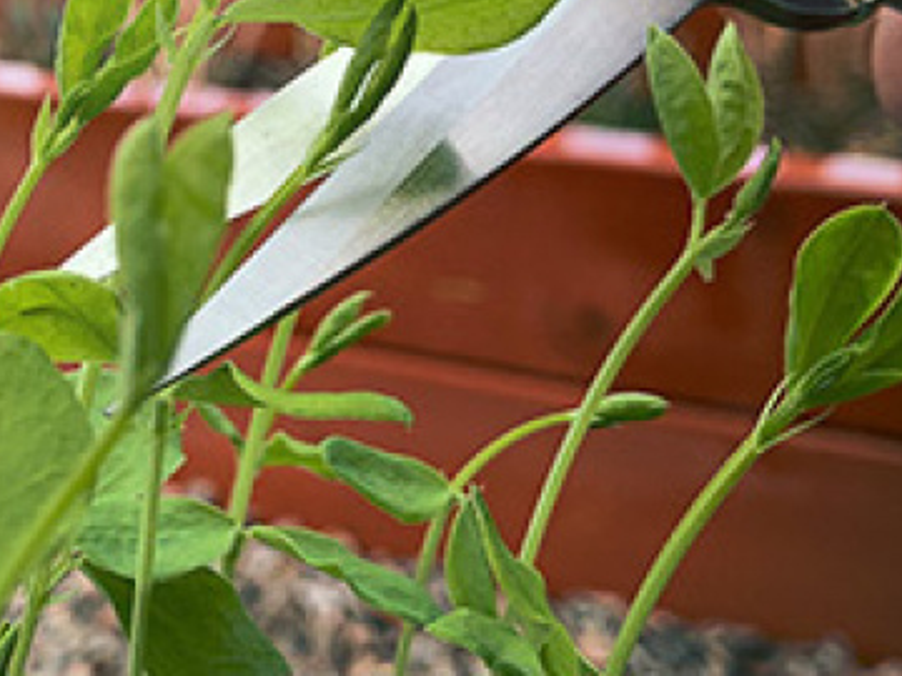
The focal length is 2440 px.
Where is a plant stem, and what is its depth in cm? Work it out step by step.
Location: (607, 384)
Opposite edges: (522, 559), (705, 201)
Span in pixels = sqrt((705 - 522)^2 + (559 - 201)^2) = 402 px
Real span: about 4.7 cm
Depth = focal length * real span / span in pixels = 2440 * 4.7 / 402 = 28.5 cm
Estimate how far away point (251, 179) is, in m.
0.281
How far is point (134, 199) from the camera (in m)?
0.189
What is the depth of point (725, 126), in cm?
28.2
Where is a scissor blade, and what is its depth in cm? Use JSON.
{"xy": [459, 128], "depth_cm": 31.4}
